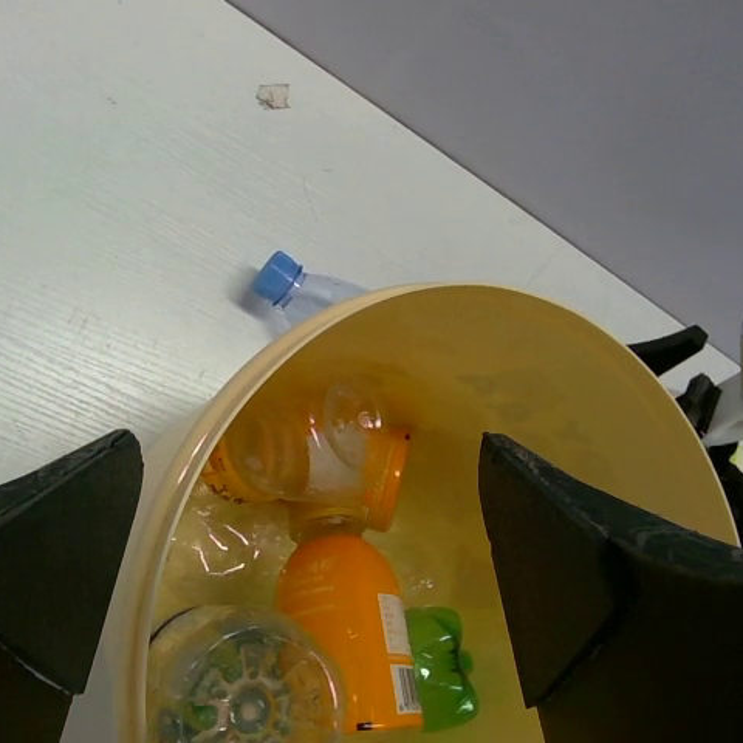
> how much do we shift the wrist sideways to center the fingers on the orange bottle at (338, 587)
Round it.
Right 1 centimeter.
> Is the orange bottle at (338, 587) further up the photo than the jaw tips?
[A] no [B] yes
A
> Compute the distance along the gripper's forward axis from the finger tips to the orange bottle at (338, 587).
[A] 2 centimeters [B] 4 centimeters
A
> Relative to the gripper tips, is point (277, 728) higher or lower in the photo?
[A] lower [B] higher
A
